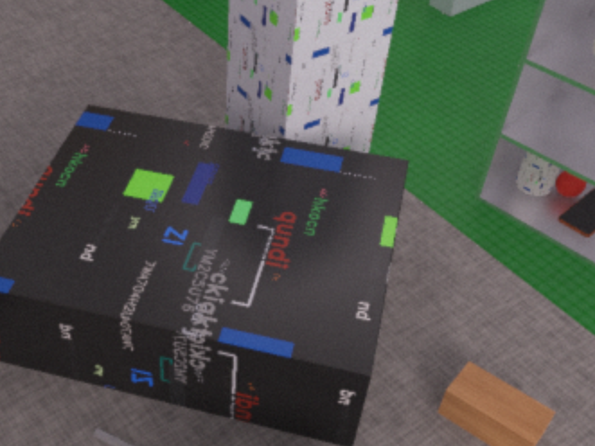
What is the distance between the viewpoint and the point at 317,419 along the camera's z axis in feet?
1.321

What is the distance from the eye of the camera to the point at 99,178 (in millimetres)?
452

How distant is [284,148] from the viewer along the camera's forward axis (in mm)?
485

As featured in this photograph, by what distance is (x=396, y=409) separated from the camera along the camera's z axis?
435 millimetres

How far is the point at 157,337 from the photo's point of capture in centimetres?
38.4

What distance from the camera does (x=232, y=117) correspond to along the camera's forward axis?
553 millimetres

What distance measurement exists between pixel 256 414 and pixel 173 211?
4.64 inches

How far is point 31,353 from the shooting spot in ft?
1.369

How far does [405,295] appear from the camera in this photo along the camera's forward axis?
1.623ft

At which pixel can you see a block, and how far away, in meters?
(495, 412), 0.414 meters

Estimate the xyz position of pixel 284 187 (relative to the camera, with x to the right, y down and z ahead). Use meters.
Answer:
(-0.008, -0.020, 0.459)

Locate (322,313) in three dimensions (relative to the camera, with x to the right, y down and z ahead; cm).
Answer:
(1.1, 4.4, 39.4)
